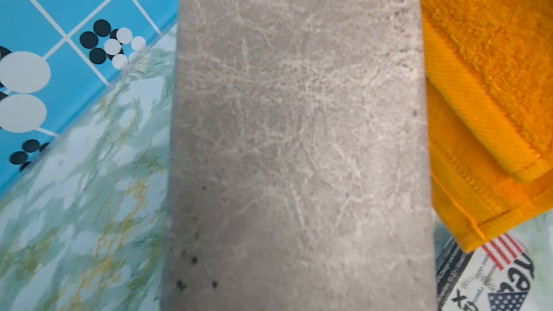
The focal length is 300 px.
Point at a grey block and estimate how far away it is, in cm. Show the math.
Position in the image: (300, 310)
Opposite edges: (172, 149), (427, 149)
Size in pixels = 427 - 172 = 255 px
Real size ~ 6.1 cm
Distance from the camera = focal length * real size / size in pixels = 300 * 6.1 / 255 = 7.2 cm
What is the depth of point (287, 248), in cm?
6.8
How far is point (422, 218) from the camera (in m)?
0.069
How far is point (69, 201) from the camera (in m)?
0.388
